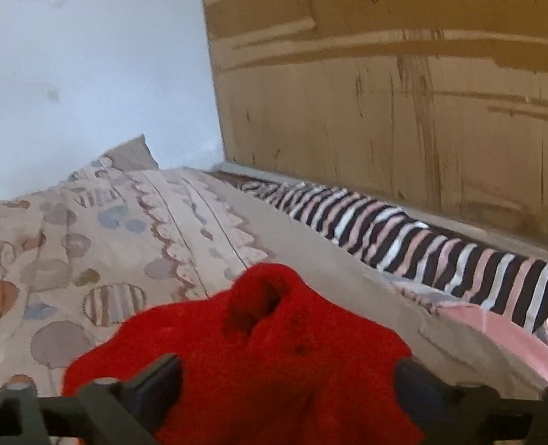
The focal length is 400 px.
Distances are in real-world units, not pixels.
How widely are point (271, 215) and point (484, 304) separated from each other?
35.7 centimetres

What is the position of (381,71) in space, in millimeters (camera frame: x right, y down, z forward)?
(238, -347, 849)

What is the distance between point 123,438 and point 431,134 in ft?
2.748

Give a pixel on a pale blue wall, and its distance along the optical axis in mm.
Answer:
(14,57), 1089 mm

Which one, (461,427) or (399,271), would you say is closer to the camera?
(461,427)

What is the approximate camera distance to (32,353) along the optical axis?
1.186 ft

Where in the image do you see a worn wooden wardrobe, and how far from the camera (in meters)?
[420,57], 0.751 meters

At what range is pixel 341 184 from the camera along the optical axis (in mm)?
1087

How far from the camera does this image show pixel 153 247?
0.556 m

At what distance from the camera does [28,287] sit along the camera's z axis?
456mm

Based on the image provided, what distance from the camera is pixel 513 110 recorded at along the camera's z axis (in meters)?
0.617

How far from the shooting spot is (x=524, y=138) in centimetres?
61.5

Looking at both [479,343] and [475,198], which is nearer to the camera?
[479,343]

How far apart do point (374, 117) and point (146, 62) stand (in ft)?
2.951

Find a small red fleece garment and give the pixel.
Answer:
(279, 381)

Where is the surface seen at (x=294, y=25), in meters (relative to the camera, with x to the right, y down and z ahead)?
(0.052, -0.553, 1.035)

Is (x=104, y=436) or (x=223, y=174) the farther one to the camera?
(x=223, y=174)

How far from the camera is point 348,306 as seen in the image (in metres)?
0.422

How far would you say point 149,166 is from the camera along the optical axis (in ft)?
3.982

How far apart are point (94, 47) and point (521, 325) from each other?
1.455 m
